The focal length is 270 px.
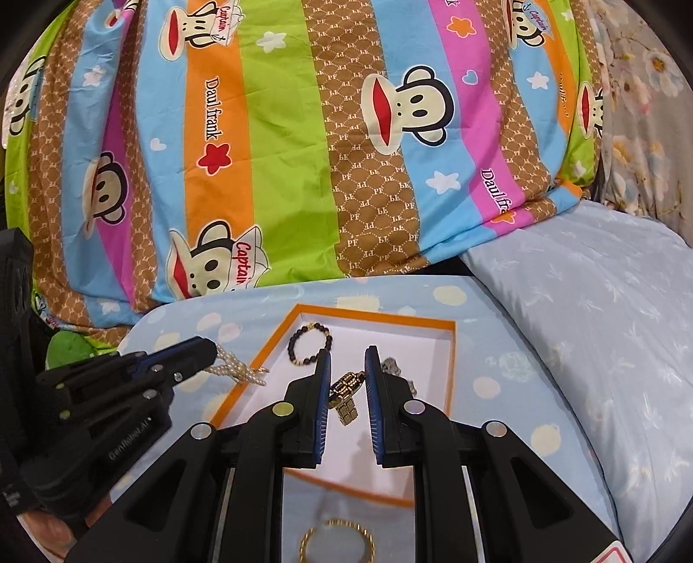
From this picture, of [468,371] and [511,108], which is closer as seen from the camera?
[468,371]

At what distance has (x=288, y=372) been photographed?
29.8cm

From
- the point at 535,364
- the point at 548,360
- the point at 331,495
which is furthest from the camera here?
the point at 535,364

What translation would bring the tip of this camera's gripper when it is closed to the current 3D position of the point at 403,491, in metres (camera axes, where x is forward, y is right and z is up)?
(0.044, 0.045, -0.129)

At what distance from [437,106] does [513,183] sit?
0.223 metres

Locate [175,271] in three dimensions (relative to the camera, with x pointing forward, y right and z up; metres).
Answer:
(0.438, -0.332, 0.038)

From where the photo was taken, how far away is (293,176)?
43.9cm

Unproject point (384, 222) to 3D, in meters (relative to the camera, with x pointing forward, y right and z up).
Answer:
(0.453, 0.063, 0.120)

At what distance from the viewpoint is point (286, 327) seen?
1.110ft

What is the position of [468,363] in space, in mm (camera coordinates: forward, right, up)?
(274, 136, -81)

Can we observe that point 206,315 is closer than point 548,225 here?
Yes

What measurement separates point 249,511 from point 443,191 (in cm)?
49.3

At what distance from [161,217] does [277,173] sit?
0.251 metres

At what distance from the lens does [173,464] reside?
45 millimetres

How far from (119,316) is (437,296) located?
678 mm

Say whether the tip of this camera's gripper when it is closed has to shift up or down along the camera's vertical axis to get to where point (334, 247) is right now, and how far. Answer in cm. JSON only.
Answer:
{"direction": "up", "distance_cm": 11.1}

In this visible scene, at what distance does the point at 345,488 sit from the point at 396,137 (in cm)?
54.2

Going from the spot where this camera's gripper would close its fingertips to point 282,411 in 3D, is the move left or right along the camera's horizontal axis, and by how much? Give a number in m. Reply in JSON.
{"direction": "left", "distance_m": 0.020}

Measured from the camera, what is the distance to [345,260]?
0.448m

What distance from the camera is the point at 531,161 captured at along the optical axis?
1.498 ft

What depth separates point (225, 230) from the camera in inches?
17.43

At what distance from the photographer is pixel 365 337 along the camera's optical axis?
332 millimetres

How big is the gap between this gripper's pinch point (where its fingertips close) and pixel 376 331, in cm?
21.1

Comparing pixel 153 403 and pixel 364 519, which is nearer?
pixel 153 403

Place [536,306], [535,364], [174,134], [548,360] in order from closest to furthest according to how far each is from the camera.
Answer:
[548,360] < [535,364] < [536,306] < [174,134]

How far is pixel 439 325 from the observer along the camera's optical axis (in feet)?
0.987

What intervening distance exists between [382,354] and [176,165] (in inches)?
19.49
